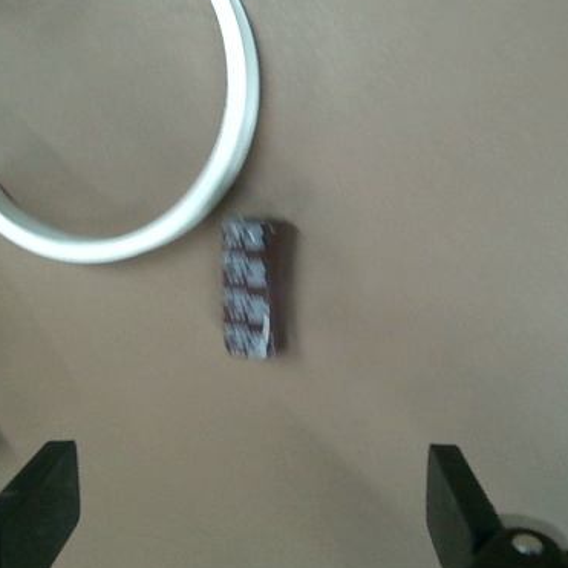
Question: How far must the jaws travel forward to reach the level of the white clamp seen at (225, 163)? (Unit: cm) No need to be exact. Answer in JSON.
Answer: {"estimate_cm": 10}

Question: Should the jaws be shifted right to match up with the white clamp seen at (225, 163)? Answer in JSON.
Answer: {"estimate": false}

